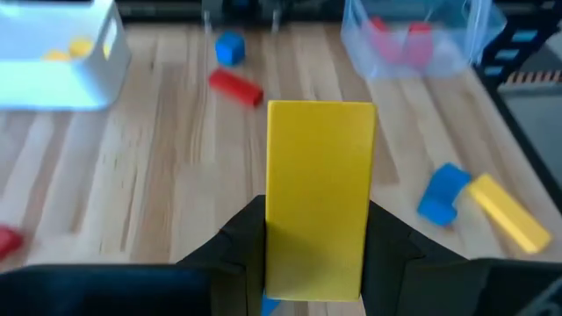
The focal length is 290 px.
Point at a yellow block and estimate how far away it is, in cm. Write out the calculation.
Location: (320, 197)
Opposite edges: (265, 200), (369, 202)
Span in the image = √((369 − 265)² + (202 − 200)²) = 104 px
True span ≈ 3.0 cm
Depth = focal length × true span ÷ span in the image = 290 × 3.0 ÷ 104 = 8.4 cm
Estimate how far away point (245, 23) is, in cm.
45.4
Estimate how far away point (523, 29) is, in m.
0.526
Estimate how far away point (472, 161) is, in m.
0.355
